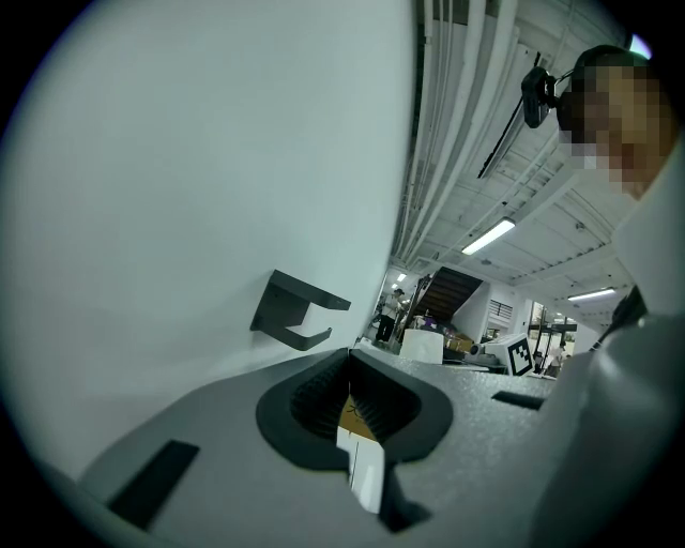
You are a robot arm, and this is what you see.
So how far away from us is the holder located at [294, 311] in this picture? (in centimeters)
I'd say 32 centimeters.
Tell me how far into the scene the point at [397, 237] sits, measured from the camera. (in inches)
Roughly 124 inches from the viewpoint.
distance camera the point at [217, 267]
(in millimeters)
It's roughly 137 millimeters from the lens.
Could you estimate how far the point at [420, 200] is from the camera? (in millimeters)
1863 millimeters or so.
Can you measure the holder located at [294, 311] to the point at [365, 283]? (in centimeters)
Just about 90 centimeters.
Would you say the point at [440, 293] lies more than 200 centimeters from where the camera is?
yes
